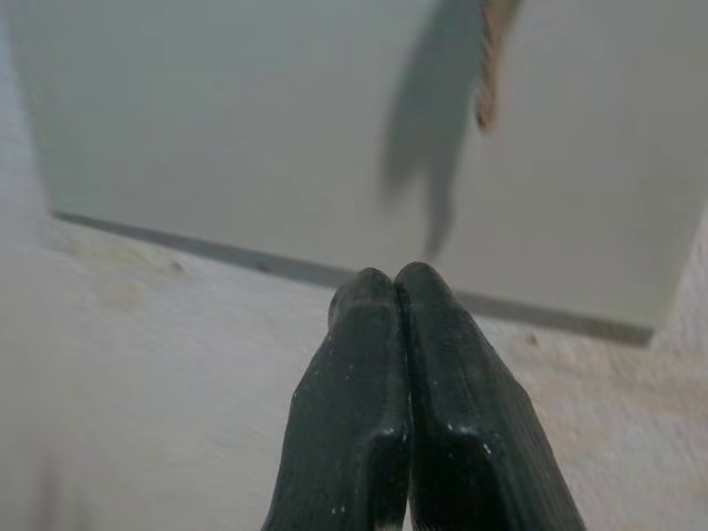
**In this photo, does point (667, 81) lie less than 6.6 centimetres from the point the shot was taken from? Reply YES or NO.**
NO

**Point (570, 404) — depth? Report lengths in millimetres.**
approximately 157 millimetres

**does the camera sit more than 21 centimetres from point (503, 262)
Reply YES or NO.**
NO

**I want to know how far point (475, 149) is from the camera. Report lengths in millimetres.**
approximately 135 millimetres

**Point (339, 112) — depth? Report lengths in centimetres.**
approximately 14.8 centimetres

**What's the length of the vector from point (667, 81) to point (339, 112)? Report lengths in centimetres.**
approximately 9.1 centimetres

